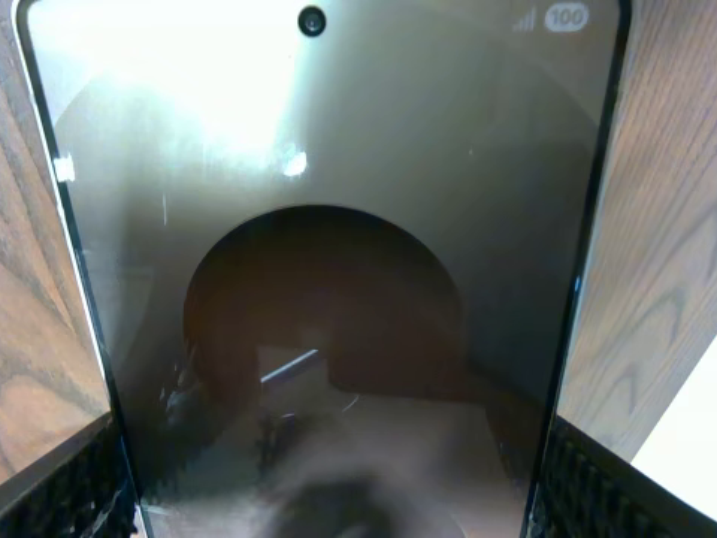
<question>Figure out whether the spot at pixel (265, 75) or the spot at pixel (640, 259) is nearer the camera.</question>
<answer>It's the spot at pixel (265, 75).</answer>
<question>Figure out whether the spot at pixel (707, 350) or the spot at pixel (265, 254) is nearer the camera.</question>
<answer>It's the spot at pixel (265, 254).</answer>
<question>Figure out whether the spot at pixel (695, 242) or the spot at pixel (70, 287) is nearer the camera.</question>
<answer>It's the spot at pixel (70, 287).</answer>
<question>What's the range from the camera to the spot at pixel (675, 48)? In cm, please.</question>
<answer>It's 25.4 centimetres away.</answer>
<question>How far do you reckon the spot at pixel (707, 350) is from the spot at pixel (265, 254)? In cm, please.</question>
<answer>approx 59.5 centimetres</answer>
